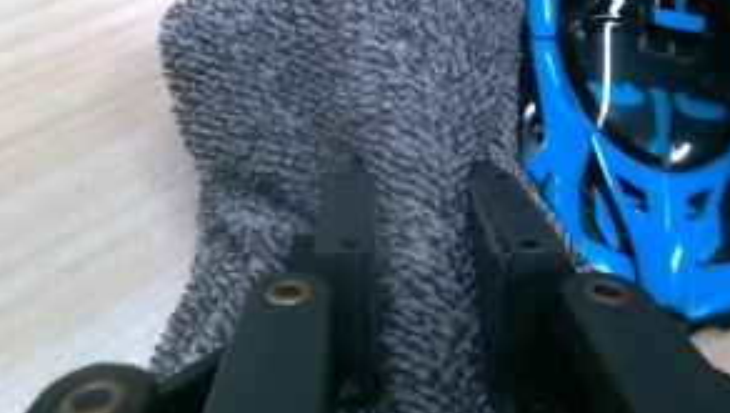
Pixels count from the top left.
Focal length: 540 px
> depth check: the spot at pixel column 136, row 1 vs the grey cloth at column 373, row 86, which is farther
That would be the spot at pixel column 136, row 1.
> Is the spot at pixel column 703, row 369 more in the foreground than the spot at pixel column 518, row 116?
Yes
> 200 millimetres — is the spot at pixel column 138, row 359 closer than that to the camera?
Yes
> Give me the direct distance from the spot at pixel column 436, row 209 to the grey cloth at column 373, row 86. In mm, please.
I get 22 millimetres.
